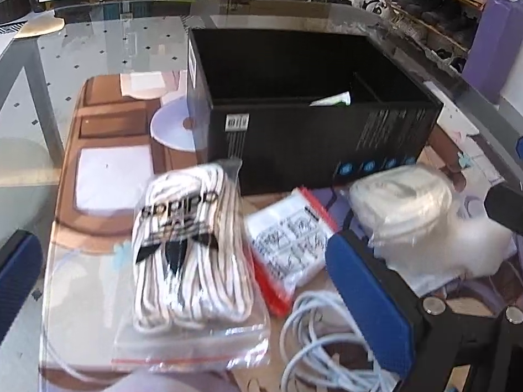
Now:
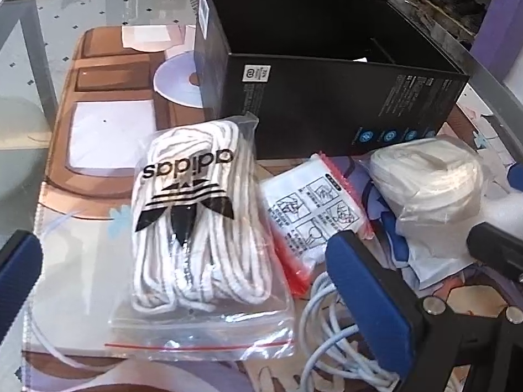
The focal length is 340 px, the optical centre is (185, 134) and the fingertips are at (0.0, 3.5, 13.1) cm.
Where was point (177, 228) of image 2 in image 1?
[171, 259]
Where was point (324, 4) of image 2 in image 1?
[305, 46]
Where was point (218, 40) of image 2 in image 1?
[203, 91]
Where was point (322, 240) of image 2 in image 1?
[300, 266]
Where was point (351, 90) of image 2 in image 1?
[327, 129]
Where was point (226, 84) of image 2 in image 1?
[210, 133]
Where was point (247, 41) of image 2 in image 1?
[232, 88]
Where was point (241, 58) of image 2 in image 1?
[221, 110]
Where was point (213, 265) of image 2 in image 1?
[201, 290]
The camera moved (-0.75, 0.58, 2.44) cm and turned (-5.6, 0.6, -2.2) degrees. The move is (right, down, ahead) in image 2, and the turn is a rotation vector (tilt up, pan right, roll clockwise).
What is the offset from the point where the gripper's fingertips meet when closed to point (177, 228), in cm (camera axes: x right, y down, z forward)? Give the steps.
Same point in image 1: (171, 259)
Lens distortion: too large to triangulate
Depth ≈ 13.7 cm
Right of the camera = (x - centre x) · depth / focal length = (177 - 185) · 13.7 / 340 = -0.3 cm
Down from the camera = (y - centre y) · depth / focal length = (228 - 134) · 13.7 / 340 = 3.8 cm
From the fingertips = (right, down, depth) - fingertips = (-0.3, 3.8, 13.7) - (0.0, 3.5, 13.1) = (-0.3, 0.3, 0.6) cm
Between the fingers? maybe
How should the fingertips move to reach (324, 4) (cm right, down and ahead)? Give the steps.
Same point in image 1: (305, 46)
Lens distortion: too large to triangulate
Depth ≈ 25.2 cm
Right of the camera ≈ 11.6 cm
Down from the camera ≈ -10.9 cm
From the fingertips = (right, down, depth) - fingertips = (11.6, -10.9, 25.2) - (0.0, 3.5, 13.1) = (11.6, -14.4, 12.1) cm
Between the fingers? no
